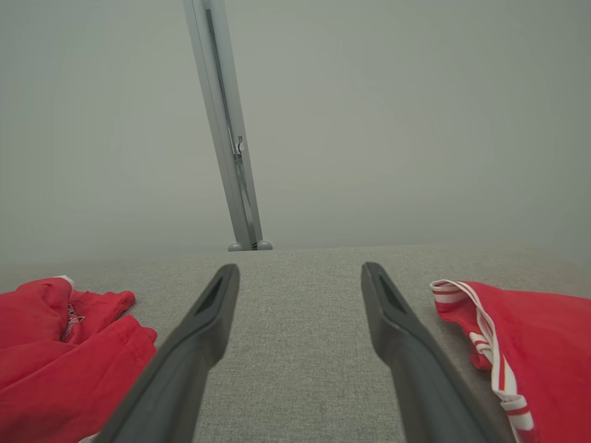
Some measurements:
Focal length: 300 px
Input: Verify: the spot at (513,328) has smaller depth from the camera than the spot at (585,112).
Output: Yes.
Input: Find the distance between the spot at (447,269) and the spot at (76,83). (in millimetres) A rough figure will do.
Output: approx 822mm
Input: Tell me the distance from the camera to the spot at (191,200). (in millimetres) A rough figure will do.
Output: Its depth is about 757mm.
Input: Checking: how far is the spot at (12,127) from my camera right now? (in millimetres) A rough figure will do.
Output: Maybe 731mm.
